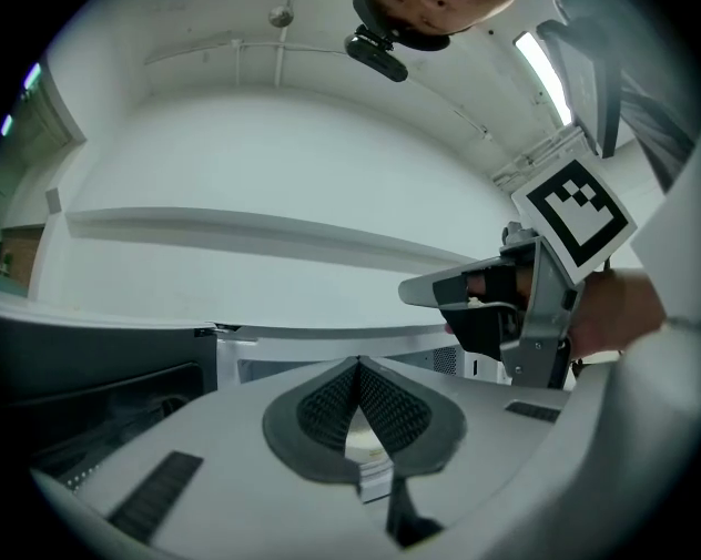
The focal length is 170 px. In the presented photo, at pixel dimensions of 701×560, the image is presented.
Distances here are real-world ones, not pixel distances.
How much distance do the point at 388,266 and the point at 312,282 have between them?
1.614 feet

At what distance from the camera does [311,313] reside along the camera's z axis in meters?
0.84

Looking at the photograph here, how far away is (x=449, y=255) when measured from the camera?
1142 mm

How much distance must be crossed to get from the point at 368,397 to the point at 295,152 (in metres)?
1.19

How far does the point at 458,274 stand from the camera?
11.1 cm

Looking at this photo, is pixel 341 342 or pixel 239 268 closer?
pixel 341 342

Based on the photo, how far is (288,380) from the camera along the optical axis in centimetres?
7.2

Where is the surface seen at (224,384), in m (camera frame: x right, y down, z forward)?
(-0.107, 0.089, 0.110)

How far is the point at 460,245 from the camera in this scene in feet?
3.78

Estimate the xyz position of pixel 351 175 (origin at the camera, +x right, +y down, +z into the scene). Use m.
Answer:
(0.002, -0.644, 0.930)

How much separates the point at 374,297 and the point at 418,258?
0.47m

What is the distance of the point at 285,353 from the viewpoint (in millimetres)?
135

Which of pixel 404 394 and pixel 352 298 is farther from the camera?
pixel 352 298

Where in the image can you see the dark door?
[95, 384]

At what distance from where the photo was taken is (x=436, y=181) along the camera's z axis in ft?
4.06

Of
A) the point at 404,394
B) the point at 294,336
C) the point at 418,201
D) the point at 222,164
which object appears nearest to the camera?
the point at 404,394

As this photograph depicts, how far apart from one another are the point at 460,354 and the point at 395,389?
0.672 ft

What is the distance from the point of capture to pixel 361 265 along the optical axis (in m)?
0.99
